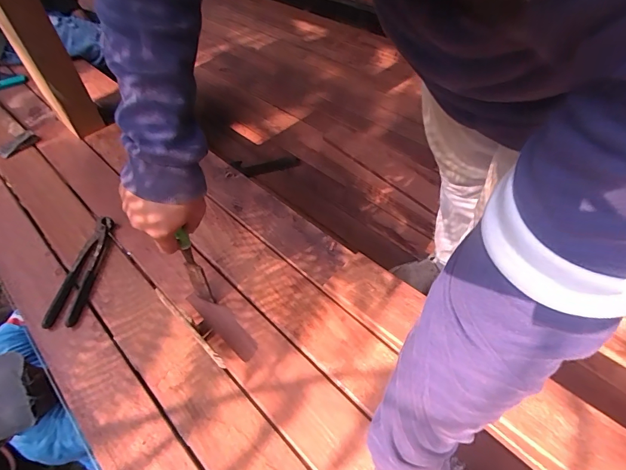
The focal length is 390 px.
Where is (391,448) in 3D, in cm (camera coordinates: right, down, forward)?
(7.7, 20.8, 37.9)

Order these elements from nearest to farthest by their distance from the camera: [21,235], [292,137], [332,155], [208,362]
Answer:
[208,362], [21,235], [332,155], [292,137]

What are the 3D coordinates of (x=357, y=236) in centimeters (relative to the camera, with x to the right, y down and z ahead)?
(13.5, 0.5, 117.9)

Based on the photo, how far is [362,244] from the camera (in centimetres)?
115.2

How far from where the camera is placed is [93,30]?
119.3cm

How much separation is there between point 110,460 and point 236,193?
46.2 cm

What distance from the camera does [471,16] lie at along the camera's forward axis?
10.21 inches

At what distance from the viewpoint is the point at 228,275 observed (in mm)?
642

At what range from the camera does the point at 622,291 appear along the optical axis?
7.60 inches

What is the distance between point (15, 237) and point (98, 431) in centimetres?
44.3

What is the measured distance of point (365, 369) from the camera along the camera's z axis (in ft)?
1.75

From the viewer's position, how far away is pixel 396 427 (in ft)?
1.21

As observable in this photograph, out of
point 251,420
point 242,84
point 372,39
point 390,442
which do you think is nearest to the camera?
point 390,442

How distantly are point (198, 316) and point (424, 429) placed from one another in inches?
15.07

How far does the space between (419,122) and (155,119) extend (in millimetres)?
1307

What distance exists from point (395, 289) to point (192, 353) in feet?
1.02

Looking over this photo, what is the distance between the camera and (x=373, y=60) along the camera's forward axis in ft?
5.99

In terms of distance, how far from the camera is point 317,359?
0.54 m

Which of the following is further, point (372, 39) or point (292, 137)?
point (372, 39)

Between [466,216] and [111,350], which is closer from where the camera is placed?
[111,350]

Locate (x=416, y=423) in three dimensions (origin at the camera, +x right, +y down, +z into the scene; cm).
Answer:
(9.0, 16.5, 34.0)

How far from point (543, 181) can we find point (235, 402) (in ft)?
1.50

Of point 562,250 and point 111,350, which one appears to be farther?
point 111,350
